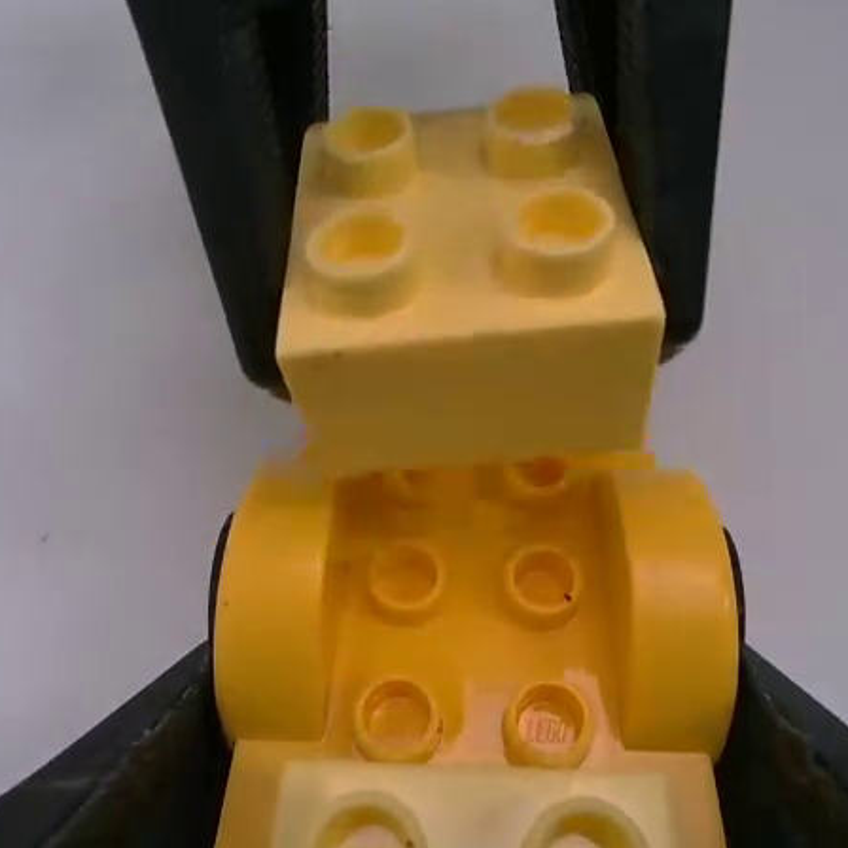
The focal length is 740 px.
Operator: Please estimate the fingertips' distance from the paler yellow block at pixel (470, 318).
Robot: Around 0.053 m
